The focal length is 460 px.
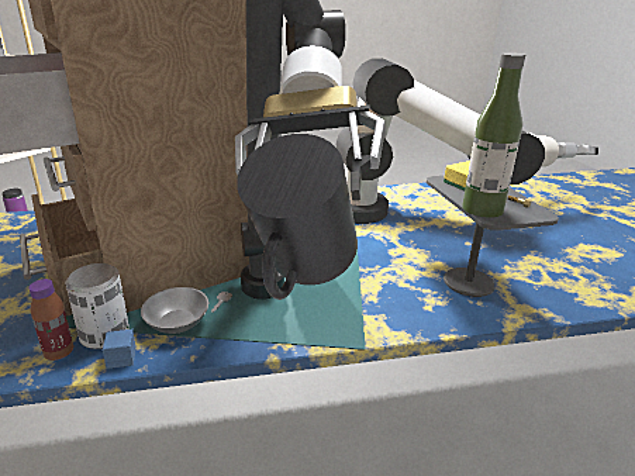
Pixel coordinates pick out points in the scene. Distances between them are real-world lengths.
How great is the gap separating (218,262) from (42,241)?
286 millimetres

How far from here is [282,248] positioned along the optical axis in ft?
1.291

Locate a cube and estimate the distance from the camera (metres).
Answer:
(118,348), 0.628 metres

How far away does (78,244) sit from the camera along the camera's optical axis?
907 mm

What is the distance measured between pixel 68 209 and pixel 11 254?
16.7 centimetres

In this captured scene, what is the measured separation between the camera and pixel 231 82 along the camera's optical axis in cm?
68.4

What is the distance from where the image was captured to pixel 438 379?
4.863 feet

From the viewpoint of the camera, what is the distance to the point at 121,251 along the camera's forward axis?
69.7 cm

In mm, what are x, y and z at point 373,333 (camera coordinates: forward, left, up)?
(737, -85, -148)

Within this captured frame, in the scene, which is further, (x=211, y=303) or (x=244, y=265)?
(x=244, y=265)

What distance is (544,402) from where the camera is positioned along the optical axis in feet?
4.687

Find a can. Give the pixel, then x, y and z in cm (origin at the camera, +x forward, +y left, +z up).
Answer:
(96, 303), at (63.0, 31.6, -9.3)

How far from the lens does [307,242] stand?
38.2 centimetres

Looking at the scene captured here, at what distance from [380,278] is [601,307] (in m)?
0.364

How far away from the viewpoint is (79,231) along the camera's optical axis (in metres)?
0.901

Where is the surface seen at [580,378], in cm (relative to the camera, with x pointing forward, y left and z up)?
(152.2, -80.5, -42.9)

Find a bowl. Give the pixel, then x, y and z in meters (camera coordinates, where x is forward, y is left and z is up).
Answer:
(175,309), at (0.754, 0.240, -0.119)

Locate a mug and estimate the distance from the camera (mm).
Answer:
(299, 210), 352 mm

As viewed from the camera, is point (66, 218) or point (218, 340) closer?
point (218, 340)

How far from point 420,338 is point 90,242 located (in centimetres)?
67.1
